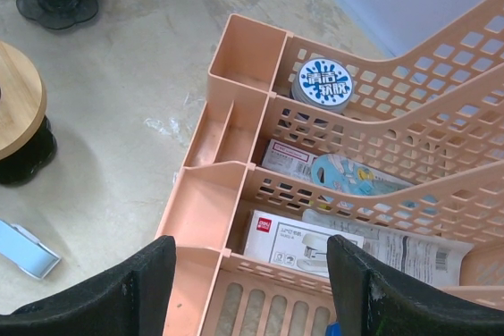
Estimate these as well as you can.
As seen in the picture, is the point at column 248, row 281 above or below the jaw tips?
below
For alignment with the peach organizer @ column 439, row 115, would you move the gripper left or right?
right
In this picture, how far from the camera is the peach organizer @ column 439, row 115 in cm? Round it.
31 cm
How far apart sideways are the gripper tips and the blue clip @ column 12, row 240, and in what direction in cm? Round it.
left by 21 cm
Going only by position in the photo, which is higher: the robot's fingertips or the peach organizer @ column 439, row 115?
the peach organizer @ column 439, row 115
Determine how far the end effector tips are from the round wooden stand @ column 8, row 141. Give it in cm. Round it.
24 cm
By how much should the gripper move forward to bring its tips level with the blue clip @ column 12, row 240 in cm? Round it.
8 cm
